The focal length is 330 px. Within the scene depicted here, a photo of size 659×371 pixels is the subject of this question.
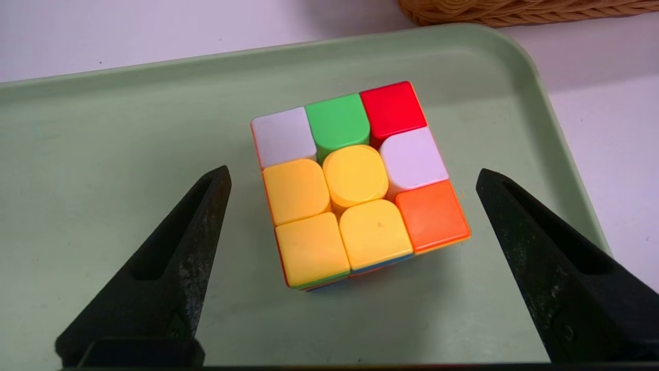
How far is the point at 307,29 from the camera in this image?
19.2 cm

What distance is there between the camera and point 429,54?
0.180 meters

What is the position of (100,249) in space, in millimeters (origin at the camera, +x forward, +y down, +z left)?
(152, 29, 105)

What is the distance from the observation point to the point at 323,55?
0.179 metres

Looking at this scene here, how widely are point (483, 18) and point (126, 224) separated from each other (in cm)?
21.1

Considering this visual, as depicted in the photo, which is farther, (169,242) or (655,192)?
(655,192)

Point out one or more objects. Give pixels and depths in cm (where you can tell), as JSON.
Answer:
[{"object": "cube", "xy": [355, 186], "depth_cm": 10.1}, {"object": "orange basket", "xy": [515, 10]}]

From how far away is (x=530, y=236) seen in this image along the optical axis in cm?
9.1

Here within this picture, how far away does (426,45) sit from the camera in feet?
0.588

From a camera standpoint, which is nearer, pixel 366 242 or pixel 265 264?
pixel 366 242

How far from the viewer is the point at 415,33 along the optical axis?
17.5 cm

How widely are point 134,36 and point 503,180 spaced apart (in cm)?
20.9

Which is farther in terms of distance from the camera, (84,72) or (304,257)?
(84,72)

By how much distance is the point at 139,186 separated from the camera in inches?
6.33

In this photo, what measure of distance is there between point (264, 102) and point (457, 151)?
0.102 metres

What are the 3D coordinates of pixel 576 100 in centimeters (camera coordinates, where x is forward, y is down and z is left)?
(17.7, -4.7, -13.3)

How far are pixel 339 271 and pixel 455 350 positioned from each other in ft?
0.265

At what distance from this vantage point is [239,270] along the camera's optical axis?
0.148 metres
